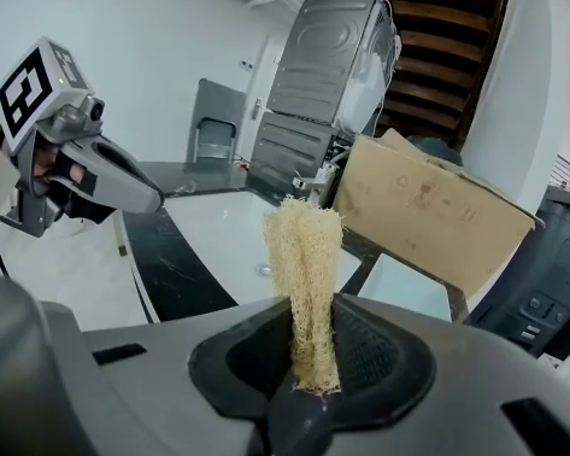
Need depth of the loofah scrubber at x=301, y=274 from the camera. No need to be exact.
10 cm.
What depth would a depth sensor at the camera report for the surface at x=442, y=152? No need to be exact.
86 cm.
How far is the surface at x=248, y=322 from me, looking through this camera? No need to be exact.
8 cm.
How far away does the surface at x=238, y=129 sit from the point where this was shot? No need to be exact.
225 cm.
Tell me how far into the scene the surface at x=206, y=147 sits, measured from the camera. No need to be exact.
208 cm.
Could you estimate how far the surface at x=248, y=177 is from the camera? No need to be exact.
73 cm.
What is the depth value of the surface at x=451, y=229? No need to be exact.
34 cm.
